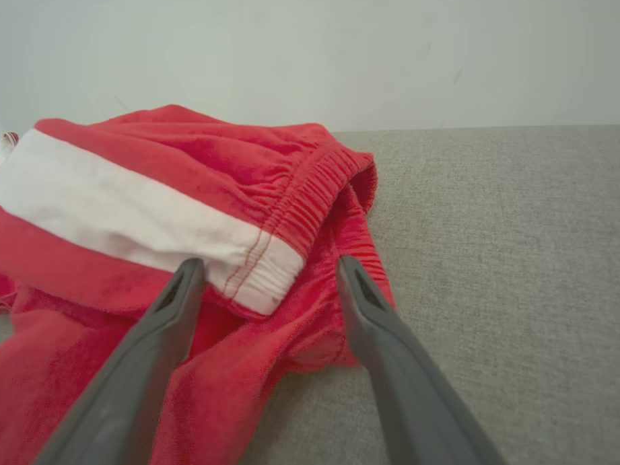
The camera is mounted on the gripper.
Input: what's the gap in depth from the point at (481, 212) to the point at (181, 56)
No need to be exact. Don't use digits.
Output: Thirty-six centimetres.
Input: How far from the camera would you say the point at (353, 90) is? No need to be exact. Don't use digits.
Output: Forty-seven centimetres.
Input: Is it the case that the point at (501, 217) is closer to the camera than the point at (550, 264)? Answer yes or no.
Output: No.
